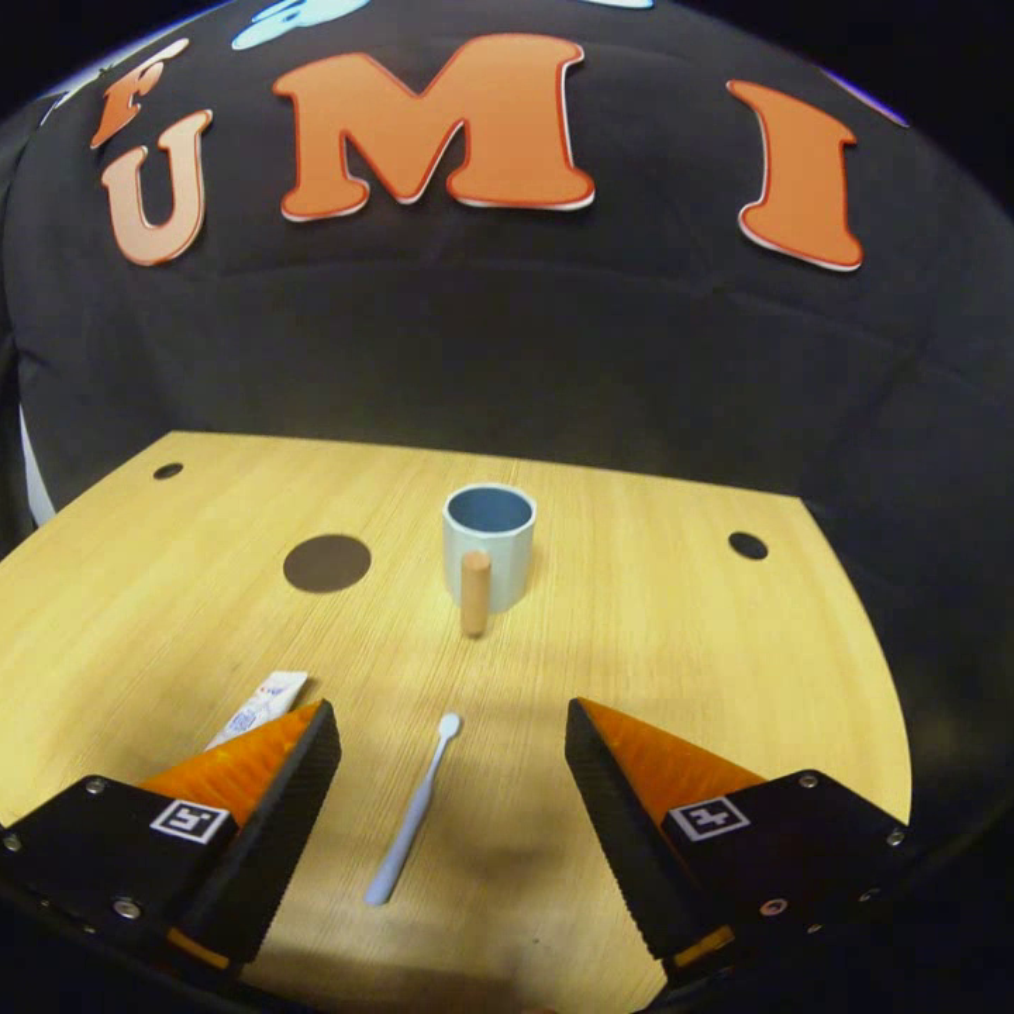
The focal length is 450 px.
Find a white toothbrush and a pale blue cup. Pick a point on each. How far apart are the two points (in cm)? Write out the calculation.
White toothbrush: at (414, 810), depth ≈ 22.1 cm
Pale blue cup: at (489, 544), depth ≈ 32.9 cm
Gap across the image ≈ 18.7 cm
Depth gap = 32.9 - 22.1 = 10.8 cm
Total distance = √(gap across the image² + depth gap²) = √(18.7² + 10.8²) = 21.6 cm
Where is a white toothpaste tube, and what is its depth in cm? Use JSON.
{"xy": [259, 707], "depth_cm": 26.2}
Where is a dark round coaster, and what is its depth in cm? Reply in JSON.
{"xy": [327, 562], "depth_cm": 43.4}
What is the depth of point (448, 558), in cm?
36.0
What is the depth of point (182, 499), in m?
0.54
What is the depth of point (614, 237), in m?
0.36
